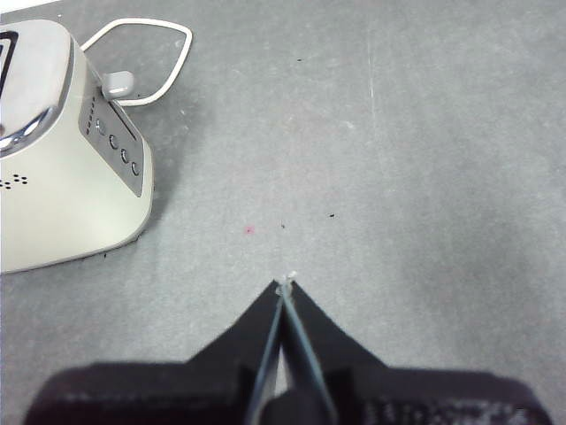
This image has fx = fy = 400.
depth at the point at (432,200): 0.41 meters.
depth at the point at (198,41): 0.58 meters.
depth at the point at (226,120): 0.50 meters.
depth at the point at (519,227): 0.38 meters.
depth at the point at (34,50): 0.32 meters.
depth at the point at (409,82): 0.49 meters.
